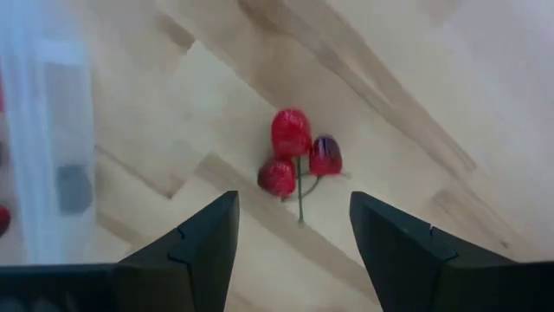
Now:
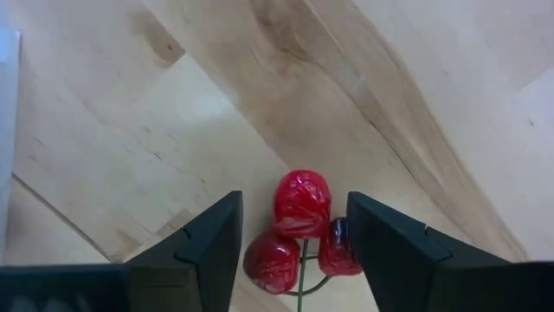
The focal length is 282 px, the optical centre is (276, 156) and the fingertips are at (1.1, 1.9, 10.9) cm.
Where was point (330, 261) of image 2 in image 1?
[318, 164]
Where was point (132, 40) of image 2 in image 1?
[157, 37]
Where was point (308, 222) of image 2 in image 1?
[297, 143]
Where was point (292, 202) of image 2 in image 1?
[281, 130]
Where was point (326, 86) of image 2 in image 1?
[297, 48]
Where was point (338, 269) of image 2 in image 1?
[325, 170]
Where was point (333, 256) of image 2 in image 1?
[320, 161]
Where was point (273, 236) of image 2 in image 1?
[274, 157]
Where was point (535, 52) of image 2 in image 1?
out of view
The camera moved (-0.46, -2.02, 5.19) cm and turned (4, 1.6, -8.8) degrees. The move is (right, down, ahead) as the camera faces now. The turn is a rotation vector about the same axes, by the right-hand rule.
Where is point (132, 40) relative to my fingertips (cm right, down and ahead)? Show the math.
Match in image 1: (157, 37)
Lens distortion: small
Without the rotation = (157, 37) rotated by (-4, -1.6, 8.8) degrees = (169, 41)
Parallax in x = 169 - 132 = 37 px
Pixels from centre = 169 - 276 = -107 px
Depth = (focal length * move right - pixels from centre * move ahead) / parallax = (282 * (-0.46) - (-107) * 5.19) / 37 = (-129.72 - (-555.33)) / 37 = 425.61 / 37 = 11.5 cm
Right of the camera = (x - centre x) * depth / focal length = (132 - 276) * 11.5 / 282 = -5.9 cm
Down from the camera = (y - centre y) * depth / focal length = (40 - 156) * 11.5 / 282 = -4.7 cm
From the fingertips = (right, down, depth) - fingertips = (-5.9, -4.7, 11.5) - (1.1, 1.9, 10.9) = (-7.0, -6.6, 0.6) cm
If I closed now, would that point be between the fingertips? no
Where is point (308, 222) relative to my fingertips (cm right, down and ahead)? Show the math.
Match in image 1: (297, 143)
Lens distortion: small
Without the rotation = (297, 143) rotated by (-4, -1.6, 8.8) degrees = (289, 165)
Parallax in y = 165 - 222 = -57 px
Pixels from centre = 165 - 156 = 9 px
Depth = (focal length * move down - pixels from centre * move ahead) / parallax = (282 * (-2.02) - 9 * 5.19) / (-57) = (-569.64 - 46.71) / (-57) = -616.35 / (-57) = 10.8 cm
Right of the camera = (x - centre x) * depth / focal length = (308 - 276) * 10.8 / 282 = 1.2 cm
Down from the camera = (y - centre y) * depth / focal length = (222 - 156) * 10.8 / 282 = 2.5 cm
From the fingertips = (right, down, depth) - fingertips = (1.2, 2.5, 10.8) - (1.1, 1.9, 10.9) = (0.1, 0.6, -0.1) cm
If I closed now, would that point be between the fingertips? yes
